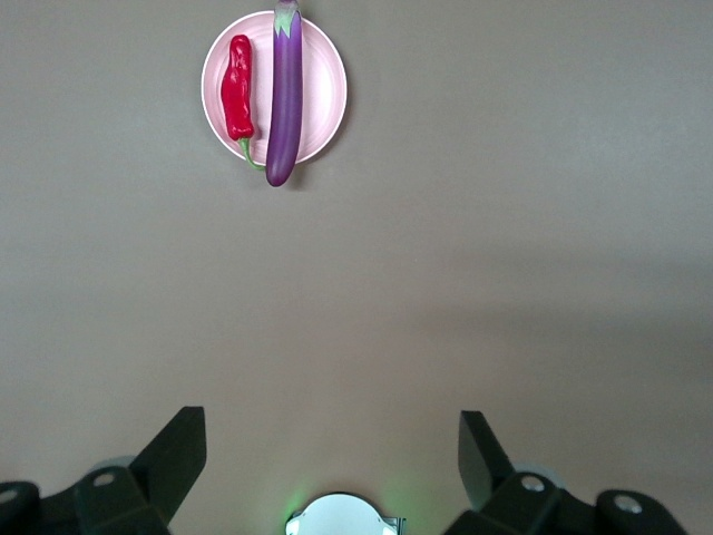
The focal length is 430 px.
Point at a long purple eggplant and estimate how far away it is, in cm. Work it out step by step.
Position in the image: (285, 125)
Edge pixels: (273, 92), (302, 94)
Span in the image = √((302 − 273)² + (94 − 92)²) = 29 px
Actual span ≈ 3.7 cm
Depth = focal length × actual span ÷ span in the image = 430 × 3.7 ÷ 29 = 54.9 cm
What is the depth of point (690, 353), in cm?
63.8
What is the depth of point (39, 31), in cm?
60.2
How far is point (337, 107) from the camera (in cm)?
58.4
